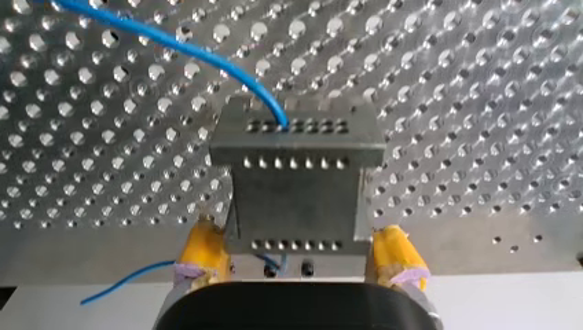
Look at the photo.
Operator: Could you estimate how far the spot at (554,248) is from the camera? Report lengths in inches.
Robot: 12.1 inches
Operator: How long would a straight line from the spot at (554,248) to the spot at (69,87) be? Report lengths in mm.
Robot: 346 millimetres
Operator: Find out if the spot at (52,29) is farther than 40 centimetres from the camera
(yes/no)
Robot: no
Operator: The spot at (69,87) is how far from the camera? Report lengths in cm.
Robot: 24.0 centimetres
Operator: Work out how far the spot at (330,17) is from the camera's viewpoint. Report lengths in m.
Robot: 0.215 metres
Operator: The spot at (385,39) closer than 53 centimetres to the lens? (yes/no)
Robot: yes
